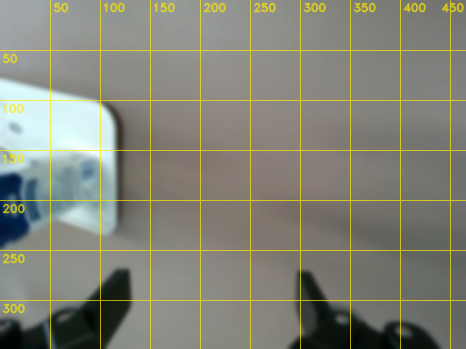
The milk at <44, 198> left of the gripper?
Yes.

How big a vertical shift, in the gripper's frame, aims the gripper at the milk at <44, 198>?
Around 0.007 metres up, I think.

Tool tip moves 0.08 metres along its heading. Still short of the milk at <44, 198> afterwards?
Yes.

